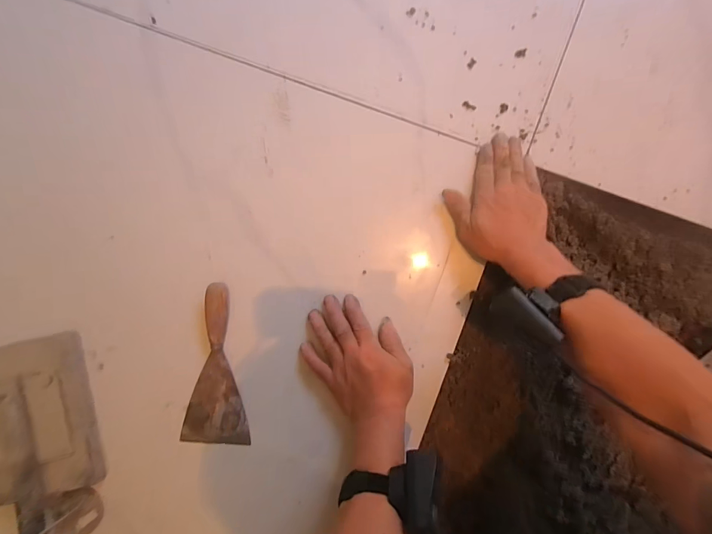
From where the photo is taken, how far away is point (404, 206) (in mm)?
489

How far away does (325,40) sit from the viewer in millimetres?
501

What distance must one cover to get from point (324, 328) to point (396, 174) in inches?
8.73

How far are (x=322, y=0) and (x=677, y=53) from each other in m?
0.464

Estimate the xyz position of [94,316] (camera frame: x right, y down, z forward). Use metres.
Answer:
(-0.346, 0.066, 0.489)

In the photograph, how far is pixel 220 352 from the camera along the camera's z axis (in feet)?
1.583

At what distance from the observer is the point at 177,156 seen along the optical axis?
513 mm

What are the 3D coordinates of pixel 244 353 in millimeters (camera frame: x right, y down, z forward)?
(-147, 115, 489)

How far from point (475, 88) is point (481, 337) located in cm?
32.9

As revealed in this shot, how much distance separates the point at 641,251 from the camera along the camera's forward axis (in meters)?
0.482

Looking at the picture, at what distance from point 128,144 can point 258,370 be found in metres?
0.354

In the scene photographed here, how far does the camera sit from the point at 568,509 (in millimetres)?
459

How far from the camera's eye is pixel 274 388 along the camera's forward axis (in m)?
0.498

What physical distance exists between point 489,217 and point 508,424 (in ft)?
0.854

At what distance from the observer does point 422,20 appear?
495 millimetres

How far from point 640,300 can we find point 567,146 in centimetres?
22.3

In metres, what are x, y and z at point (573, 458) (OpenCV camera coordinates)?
(0.271, 0.239, 0.461)

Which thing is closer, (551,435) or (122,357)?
(551,435)

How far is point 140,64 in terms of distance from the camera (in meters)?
0.495
